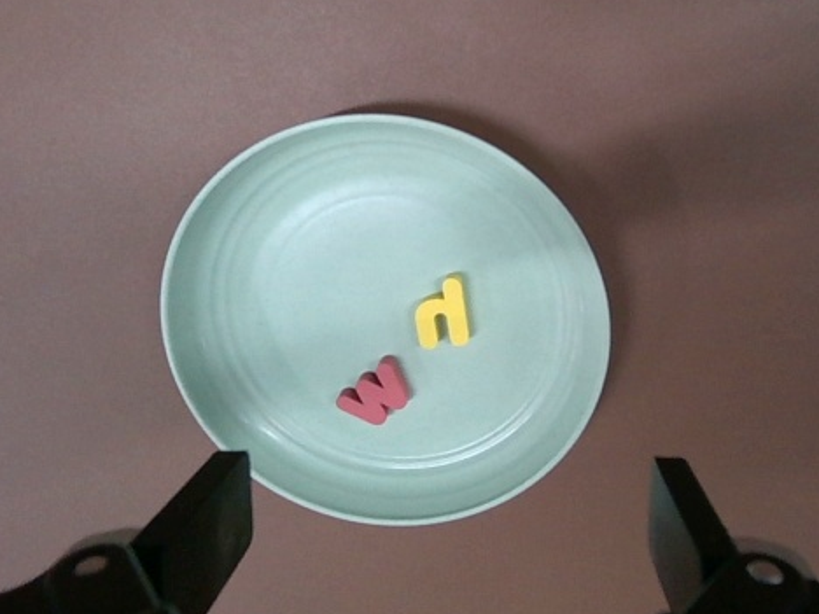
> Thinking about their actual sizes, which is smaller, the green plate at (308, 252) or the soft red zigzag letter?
soft red zigzag letter
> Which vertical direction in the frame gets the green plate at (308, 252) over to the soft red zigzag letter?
down
